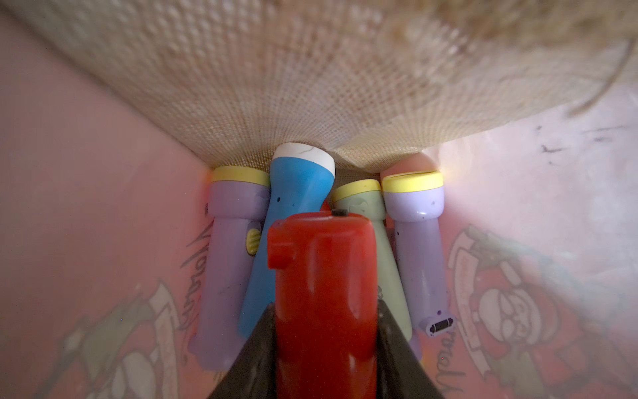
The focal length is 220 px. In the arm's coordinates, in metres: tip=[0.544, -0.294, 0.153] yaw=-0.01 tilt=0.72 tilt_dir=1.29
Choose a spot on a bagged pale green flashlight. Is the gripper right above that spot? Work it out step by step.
Bagged pale green flashlight: pixel (391, 270)
Where the gripper would land: (321, 317)
Gap right in the image ~ 0.070 m
Gap up in the image ~ 0.011 m
Image right, in the arm's axes = (cos(yaw), sin(yaw)) = (cos(-0.01), sin(-0.01)) = (1.000, -0.010)
Image up, in the arm's axes = (-sin(yaw), cos(yaw)) = (0.010, 1.000)
Move = gap right * image right + gap up * image up = 0.070 * (1.000, -0.010) + 0.011 * (0.010, 1.000) = (0.070, 0.010) m
Target = tip + move = (0.544, -0.294) + (0.070, 0.010) = (0.614, -0.284) m
Distance to move = sqrt(0.070**2 + 0.010**2) = 0.071 m
Lined up (within 0.02 m)? 0.071 >= 0.02, so no
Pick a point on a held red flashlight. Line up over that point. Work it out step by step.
Held red flashlight: pixel (321, 275)
Where the gripper would land: (321, 317)
Gap right in the image ~ -0.008 m
Gap up in the image ~ 0.020 m
Image right, in the arm's axes = (cos(yaw), sin(yaw)) = (cos(-0.01), sin(-0.01)) = (1.000, -0.010)
Image up, in the arm's axes = (-sin(yaw), cos(yaw)) = (0.010, 1.000)
Move = gap right * image right + gap up * image up = -0.008 * (1.000, -0.010) + 0.020 * (0.010, 1.000) = (-0.008, 0.020) m
Target = tip + move = (0.544, -0.294) + (-0.008, 0.020) = (0.536, -0.274) m
Distance to move = sqrt((-0.008)**2 + 0.020**2) = 0.022 m
Lined up to begin with (within 0.02 m)? 0.022 >= 0.02, so no
